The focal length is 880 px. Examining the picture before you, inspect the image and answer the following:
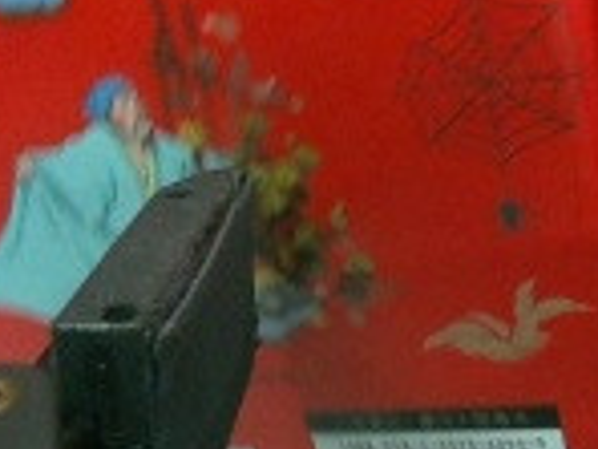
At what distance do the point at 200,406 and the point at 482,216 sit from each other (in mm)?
35

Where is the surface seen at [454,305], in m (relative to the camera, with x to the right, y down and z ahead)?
(0.018, 0.009, 0.098)

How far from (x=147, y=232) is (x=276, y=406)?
0.04 meters

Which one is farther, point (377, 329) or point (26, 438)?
point (377, 329)

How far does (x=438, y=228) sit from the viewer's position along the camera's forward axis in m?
0.10

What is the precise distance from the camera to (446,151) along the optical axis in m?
0.09

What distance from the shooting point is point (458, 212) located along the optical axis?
9.4 cm

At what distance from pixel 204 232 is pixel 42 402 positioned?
0.89 inches

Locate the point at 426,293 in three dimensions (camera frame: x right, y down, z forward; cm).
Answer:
(1.5, 0.8, 9.9)

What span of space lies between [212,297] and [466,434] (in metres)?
0.04

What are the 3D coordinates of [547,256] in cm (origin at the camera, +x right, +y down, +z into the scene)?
(2.7, 0.3, 9.1)

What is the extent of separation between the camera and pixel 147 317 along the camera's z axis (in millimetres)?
70

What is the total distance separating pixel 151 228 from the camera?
0.279ft

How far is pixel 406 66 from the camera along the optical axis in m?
0.09

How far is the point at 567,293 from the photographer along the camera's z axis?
92mm

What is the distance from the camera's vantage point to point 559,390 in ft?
0.32

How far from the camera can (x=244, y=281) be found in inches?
3.67
